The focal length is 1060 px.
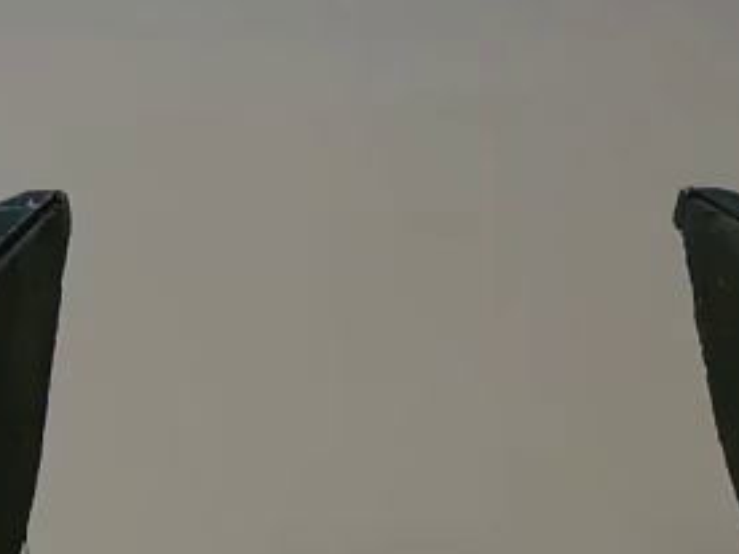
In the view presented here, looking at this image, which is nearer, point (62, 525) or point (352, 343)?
point (62, 525)

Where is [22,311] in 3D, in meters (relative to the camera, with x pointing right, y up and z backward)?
(-0.034, -0.003, -0.103)

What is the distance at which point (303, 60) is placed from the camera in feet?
1.33

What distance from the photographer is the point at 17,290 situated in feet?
0.33

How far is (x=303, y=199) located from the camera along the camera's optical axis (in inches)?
13.19

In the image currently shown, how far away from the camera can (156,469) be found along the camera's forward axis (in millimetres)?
248

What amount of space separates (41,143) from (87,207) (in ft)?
0.15

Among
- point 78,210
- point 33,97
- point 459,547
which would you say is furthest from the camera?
point 33,97

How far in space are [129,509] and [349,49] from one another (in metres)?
0.23

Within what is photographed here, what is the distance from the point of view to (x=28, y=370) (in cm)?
10.4

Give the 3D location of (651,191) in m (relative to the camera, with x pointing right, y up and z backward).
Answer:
(0.087, 0.027, -0.335)

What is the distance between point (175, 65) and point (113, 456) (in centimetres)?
19.8

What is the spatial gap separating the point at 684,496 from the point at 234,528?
9.9 centimetres

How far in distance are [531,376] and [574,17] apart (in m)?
0.20

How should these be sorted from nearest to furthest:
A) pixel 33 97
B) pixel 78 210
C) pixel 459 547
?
pixel 459 547
pixel 78 210
pixel 33 97

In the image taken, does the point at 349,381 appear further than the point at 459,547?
Yes

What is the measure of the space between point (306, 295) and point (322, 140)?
8.3cm

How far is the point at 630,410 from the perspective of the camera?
0.26 m

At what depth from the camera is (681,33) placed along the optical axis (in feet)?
1.36

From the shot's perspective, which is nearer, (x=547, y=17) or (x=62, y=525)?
(x=62, y=525)

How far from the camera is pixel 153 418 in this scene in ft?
0.86

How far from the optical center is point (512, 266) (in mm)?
306

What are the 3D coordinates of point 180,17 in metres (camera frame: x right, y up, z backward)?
(-0.080, 0.109, -0.433)
